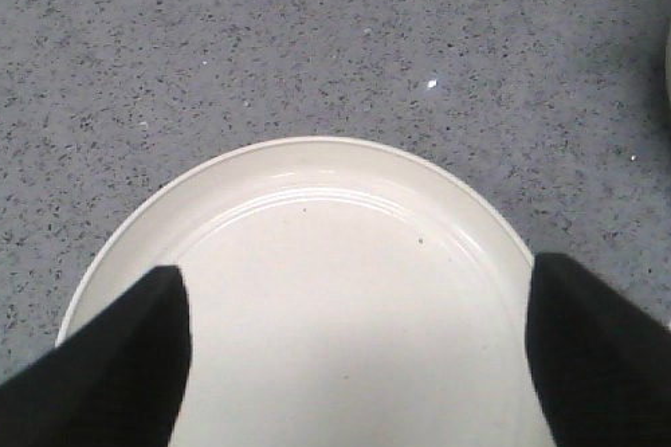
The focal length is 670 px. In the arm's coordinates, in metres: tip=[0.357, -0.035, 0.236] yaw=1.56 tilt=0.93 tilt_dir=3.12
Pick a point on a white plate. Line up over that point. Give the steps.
White plate: pixel (358, 285)
Where the gripper would land: (344, 438)
Gap right in the image ≈ 0.006 m
Gap up in the image ≈ 0.061 m
Image right, in the arm's axes = (cos(yaw), sin(yaw)) = (cos(1.56), sin(1.56)) = (0.011, 1.000)
Image up, in the arm's axes = (-sin(yaw), cos(yaw)) = (-1.000, 0.011)
Move = gap right × image right + gap up × image up = 0.006 × (0.011, 1.000) + 0.061 × (-1.000, 0.011) = (-0.061, 0.007) m
Target = tip + move = (0.357, -0.035) + (-0.061, 0.007) = (0.296, -0.028) m
Distance to move = √((-0.061)² + 0.007²) = 0.061 m
Lined up to begin with (within 0.02 m)? 0.061 ≥ 0.02, so no
